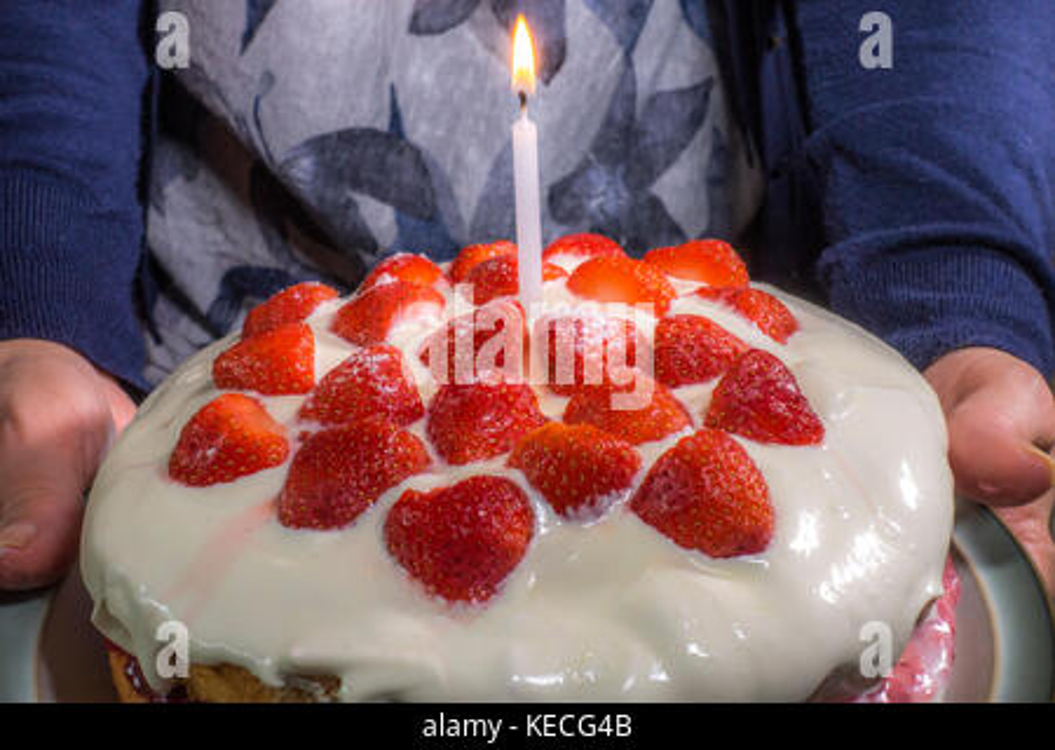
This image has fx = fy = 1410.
true length of the strawberry at (348, 472) ... 0.035 m
larger object (the candle flame vs the birthday cake at (533, 495)) ... the birthday cake
the candle flame depth value ... 0.348 m
